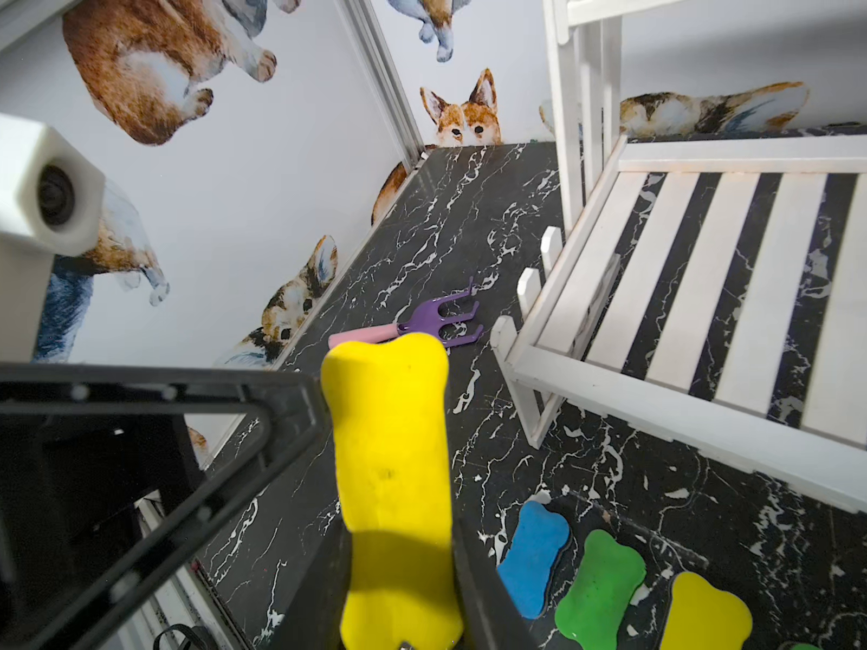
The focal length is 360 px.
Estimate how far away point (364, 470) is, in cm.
8.6
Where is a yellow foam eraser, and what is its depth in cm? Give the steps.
Position in the image: (385, 382)
Edge pixels: (340, 496), (450, 490)
Size in pixels = √((450 - 340)² + (496 - 490)²) = 110 px
True size ≈ 2.6 cm
Distance = focal length × true size / size in pixels = 360 × 2.6 / 110 = 8.5 cm
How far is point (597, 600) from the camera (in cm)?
24.6
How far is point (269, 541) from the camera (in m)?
0.399
